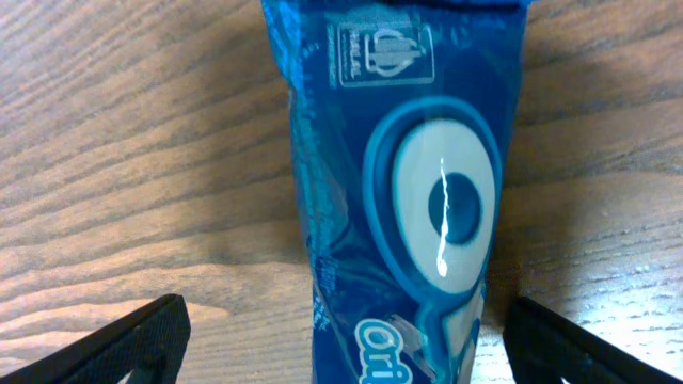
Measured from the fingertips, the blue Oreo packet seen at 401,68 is 6.8 centimetres away.
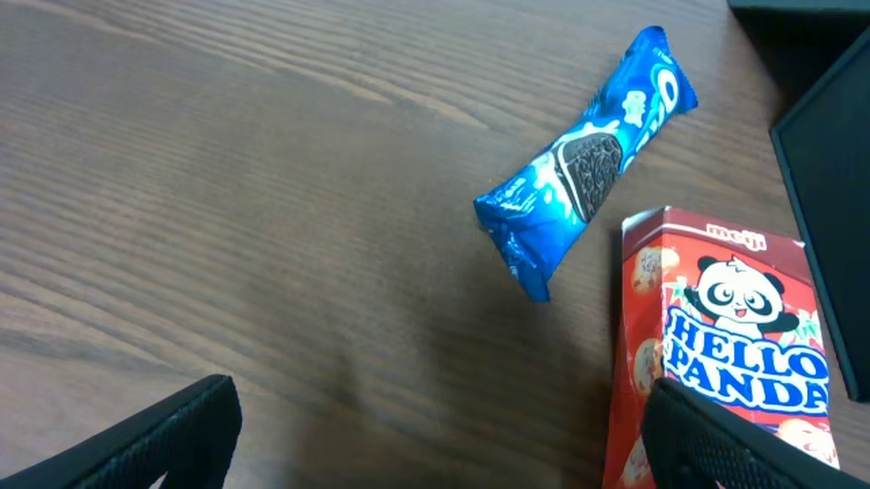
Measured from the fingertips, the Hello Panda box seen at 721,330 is 12.0 centimetres away.
